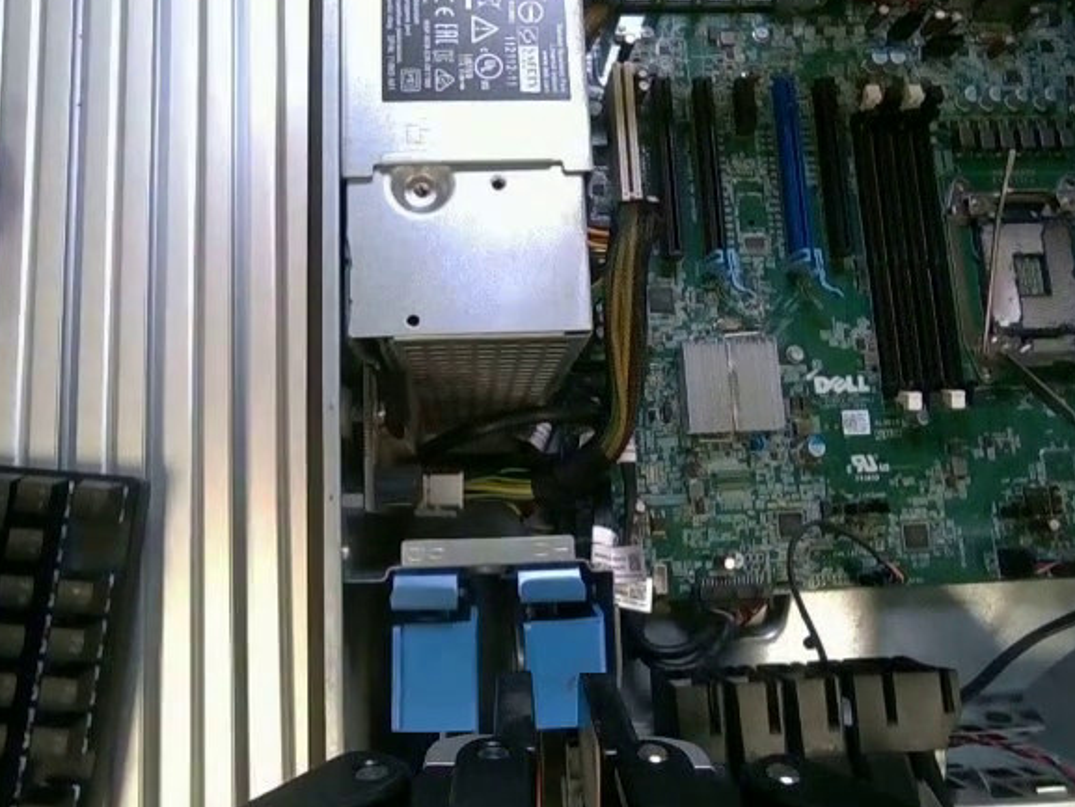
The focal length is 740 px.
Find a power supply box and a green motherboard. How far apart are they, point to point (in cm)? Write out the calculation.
Power supply box: pixel (466, 95), depth ≈ 19.2 cm
Green motherboard: pixel (975, 489), depth ≈ 33.1 cm
Difference in the image plane ≈ 25.4 cm
Depth difference = 33.1 − 19.2 = 13.9 cm
Distance = √(difference in the image plane² + depth difference²) = √(25.4² + 13.9²) = 29.0 cm
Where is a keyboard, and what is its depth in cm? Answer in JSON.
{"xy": [19, 554], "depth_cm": 29.5}
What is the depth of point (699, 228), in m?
0.344
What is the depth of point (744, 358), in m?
0.325
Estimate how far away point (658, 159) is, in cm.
34.5
